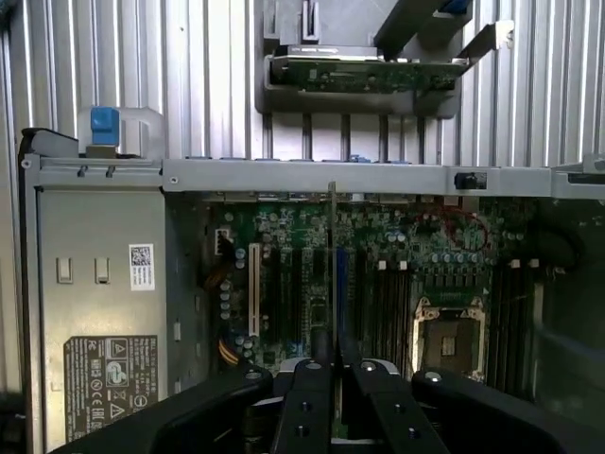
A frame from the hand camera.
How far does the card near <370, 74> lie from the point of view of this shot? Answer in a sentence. In this image, the depth of the card near <370, 74> is roughly 311 millimeters.
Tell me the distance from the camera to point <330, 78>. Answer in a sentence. Relative to the camera, point <330, 78> sits at a depth of 322 millimeters.
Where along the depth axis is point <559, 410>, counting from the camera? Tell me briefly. The distance between the lens and point <559, 410> is 358 millimeters.
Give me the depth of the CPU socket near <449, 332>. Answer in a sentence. Judging by eye, the CPU socket near <449, 332> is 381 millimeters from the camera.
